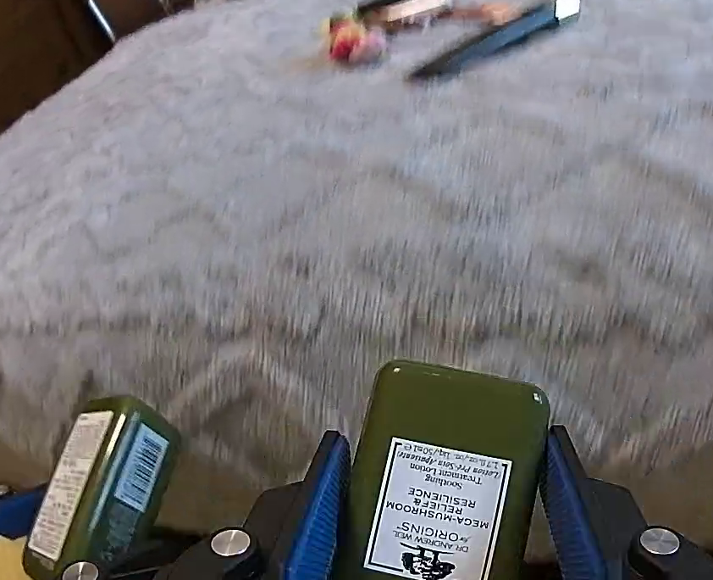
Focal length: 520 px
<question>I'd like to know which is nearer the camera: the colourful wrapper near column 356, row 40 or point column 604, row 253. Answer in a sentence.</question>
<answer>It looks like point column 604, row 253 is nearer.</answer>
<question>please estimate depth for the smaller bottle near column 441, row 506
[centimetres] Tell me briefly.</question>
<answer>Depth: 10.0 cm.</answer>
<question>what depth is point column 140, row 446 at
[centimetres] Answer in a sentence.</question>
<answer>The camera is 16.1 cm from point column 140, row 446.</answer>
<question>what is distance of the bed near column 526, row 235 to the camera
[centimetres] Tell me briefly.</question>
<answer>Roughly 17.5 cm.</answer>
